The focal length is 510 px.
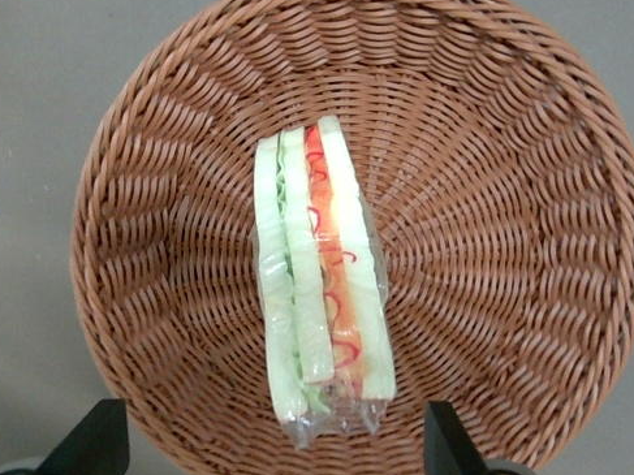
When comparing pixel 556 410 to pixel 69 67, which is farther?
pixel 69 67

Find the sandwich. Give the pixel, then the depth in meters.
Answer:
(323,297), 0.203 meters

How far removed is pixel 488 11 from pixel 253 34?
11.2 centimetres

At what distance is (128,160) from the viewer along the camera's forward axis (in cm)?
25.8

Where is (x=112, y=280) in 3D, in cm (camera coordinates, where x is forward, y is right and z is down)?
(27.0, -11.0, 2.3)

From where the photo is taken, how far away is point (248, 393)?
0.310 meters

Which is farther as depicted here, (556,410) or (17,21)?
(17,21)

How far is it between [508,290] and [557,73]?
0.123 m

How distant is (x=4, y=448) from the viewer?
33.4cm

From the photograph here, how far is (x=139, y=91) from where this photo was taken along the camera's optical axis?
0.798 ft

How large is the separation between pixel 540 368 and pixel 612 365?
37mm

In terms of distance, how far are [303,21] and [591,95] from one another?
0.141m

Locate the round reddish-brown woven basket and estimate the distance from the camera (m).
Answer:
(509,189), 0.286 m

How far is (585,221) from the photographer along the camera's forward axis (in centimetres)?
26.3

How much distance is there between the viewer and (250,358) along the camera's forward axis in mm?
306

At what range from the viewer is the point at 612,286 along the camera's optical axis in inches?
10.01

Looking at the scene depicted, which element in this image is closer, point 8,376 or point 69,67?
point 69,67

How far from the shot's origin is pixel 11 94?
0.986ft

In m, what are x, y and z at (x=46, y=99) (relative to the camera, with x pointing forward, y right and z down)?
(0.301, -0.161, -0.082)
